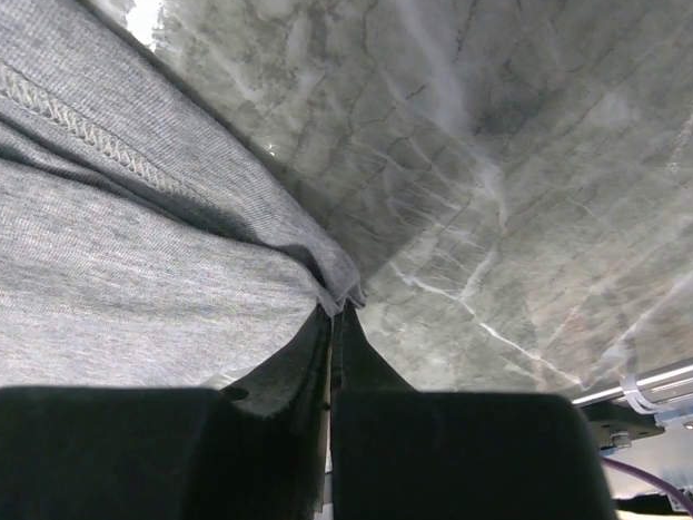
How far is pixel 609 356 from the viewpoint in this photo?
0.639ft

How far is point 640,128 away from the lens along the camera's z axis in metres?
0.090

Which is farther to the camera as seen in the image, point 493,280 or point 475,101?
point 493,280

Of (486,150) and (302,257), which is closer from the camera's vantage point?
(486,150)

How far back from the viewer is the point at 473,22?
2.85 inches

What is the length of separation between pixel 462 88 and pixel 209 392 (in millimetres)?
73

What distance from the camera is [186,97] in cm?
8.3

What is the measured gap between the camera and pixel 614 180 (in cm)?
10.3

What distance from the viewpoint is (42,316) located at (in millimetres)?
145

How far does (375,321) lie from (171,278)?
7.3cm

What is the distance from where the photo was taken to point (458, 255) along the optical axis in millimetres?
128

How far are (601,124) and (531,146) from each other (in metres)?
0.014

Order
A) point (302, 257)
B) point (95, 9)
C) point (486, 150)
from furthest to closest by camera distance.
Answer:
point (302, 257), point (486, 150), point (95, 9)

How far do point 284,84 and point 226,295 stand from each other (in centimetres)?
7.6

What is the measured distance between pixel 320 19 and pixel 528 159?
5.5cm

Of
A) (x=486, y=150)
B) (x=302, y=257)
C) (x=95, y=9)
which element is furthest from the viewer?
(x=302, y=257)

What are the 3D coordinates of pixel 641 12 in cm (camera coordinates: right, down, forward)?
(4.9, -4.1, 7.1)

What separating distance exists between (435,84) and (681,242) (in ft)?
0.308

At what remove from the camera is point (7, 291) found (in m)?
0.131

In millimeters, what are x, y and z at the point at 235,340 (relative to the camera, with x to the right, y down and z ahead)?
(-42, 30, 165)

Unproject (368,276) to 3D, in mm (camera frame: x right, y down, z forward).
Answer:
(7, 5, 137)

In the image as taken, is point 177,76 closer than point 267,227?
Yes

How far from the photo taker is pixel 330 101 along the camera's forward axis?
8.5cm
